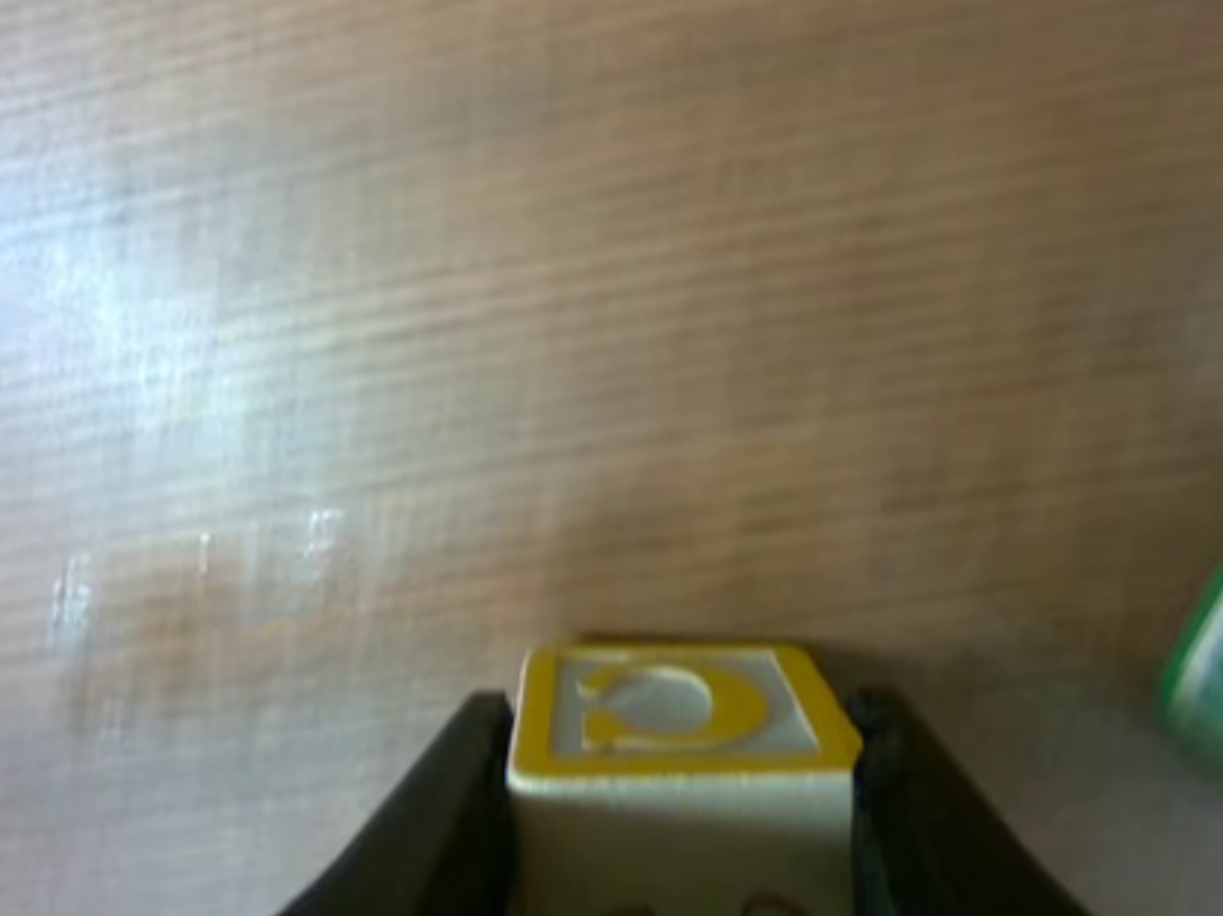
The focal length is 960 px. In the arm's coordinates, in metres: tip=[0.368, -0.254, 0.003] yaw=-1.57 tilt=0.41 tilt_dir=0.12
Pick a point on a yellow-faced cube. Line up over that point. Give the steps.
Yellow-faced cube: at (680, 769)
Spot straight below the gripper: (685, 747)
Offset right in the picture ≈ 0.000 m
Offset up in the picture ≈ 0.006 m, ignoring height (the point only appears below the landing spot because of the viewpoint)
Picture right, in the arm's axes = (cos(yaw), sin(yaw)) = (cos(-1.57), sin(-1.57)) = (0.001, -1.000)
Picture up, in the arm's axes = (-sin(yaw), cos(yaw)) = (1.000, 0.001)
Move = offset right × picture right + offset up × picture up = 0.000 × (0.001, -1.000) + 0.006 × (1.000, 0.001) = (0.006, 0.000) m
Target = tip + move = (0.368, -0.254) + (0.006, 0.000) = (0.374, -0.254) m
Length of the move = √(0.006² + 0.000²) = 0.006 m
Lined up already (within 0.02 m)? 0.006 < 0.02, so yes
